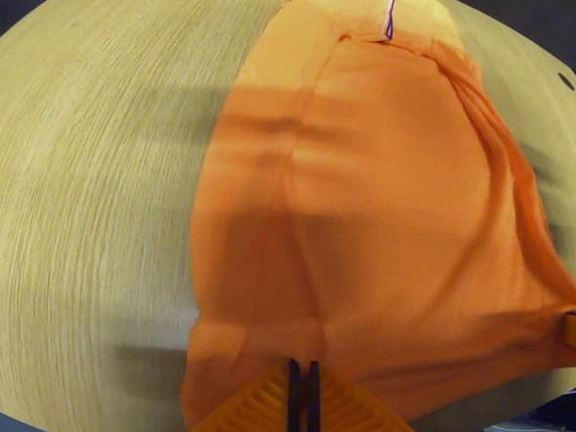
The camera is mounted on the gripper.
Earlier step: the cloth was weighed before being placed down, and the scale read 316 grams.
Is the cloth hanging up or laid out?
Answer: The cloth is laid out, with some creases and bunched edges.
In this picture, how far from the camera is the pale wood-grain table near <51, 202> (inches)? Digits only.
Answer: 6.5
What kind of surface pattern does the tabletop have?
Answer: A pale wood grain
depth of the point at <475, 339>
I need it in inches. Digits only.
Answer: 6.9
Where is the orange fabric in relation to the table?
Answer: The orange fabric is lying on top of the table.
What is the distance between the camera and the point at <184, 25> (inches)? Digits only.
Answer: 9.5
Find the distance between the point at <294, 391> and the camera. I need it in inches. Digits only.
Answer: 4.3
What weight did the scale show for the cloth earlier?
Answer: The scale showed 316 grams.
